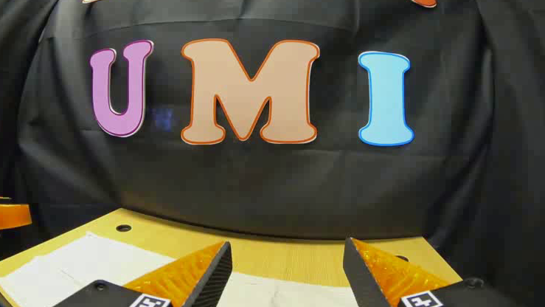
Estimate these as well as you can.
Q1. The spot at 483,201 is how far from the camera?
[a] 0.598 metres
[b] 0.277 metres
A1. a

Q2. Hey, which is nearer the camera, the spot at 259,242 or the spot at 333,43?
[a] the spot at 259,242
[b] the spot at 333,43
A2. b

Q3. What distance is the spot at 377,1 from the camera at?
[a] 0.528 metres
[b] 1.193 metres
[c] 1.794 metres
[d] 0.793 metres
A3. a

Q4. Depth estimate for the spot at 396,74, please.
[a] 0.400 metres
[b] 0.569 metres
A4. b

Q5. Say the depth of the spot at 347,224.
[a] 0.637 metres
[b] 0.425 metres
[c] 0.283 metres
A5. a

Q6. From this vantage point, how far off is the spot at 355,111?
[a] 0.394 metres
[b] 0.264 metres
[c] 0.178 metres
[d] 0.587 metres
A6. d

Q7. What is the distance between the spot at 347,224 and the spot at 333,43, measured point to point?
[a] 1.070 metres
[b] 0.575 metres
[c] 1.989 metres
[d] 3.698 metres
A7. b

